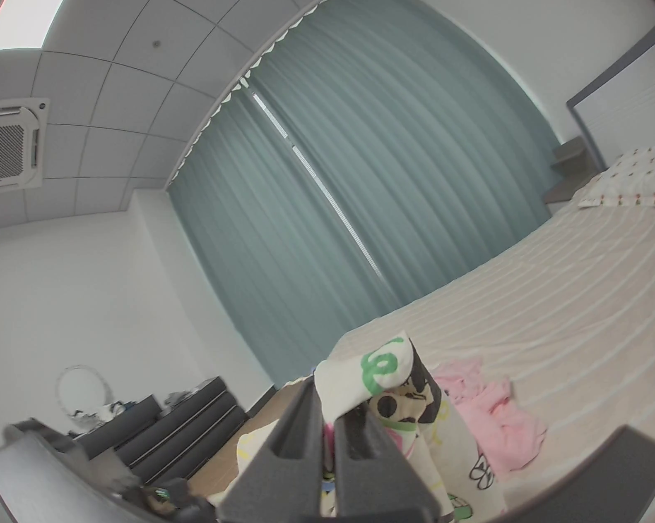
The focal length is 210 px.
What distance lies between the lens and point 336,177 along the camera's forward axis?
1526 mm

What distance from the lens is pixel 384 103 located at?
128.1 cm

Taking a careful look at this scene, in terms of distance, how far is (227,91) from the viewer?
1705 millimetres

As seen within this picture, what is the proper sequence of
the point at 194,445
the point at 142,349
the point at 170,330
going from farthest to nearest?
the point at 170,330 → the point at 142,349 → the point at 194,445

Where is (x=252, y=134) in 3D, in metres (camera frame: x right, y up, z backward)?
(-0.677, 1.155, -1.718)

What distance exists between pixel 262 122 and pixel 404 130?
1205 mm

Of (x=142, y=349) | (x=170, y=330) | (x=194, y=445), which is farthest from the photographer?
(x=170, y=330)

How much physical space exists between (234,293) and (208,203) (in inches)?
40.21

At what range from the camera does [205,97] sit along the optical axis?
1.635 meters

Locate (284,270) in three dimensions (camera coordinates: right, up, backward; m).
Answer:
(-0.381, -0.076, -1.863)

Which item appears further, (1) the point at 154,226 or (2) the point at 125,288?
(1) the point at 154,226

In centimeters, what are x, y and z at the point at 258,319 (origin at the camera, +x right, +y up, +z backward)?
(-71.0, -59.4, -209.0)

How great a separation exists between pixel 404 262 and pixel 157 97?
2.530m

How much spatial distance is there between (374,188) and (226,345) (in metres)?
2.063

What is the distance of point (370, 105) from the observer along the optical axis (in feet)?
4.324

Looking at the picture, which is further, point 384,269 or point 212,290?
point 212,290

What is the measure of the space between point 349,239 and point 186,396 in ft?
6.563

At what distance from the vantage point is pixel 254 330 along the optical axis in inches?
84.05

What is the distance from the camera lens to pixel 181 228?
7.540 ft

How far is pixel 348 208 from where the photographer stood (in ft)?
5.054

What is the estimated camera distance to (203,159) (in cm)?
200.6

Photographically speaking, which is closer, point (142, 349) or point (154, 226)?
point (142, 349)

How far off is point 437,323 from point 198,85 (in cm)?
260.9
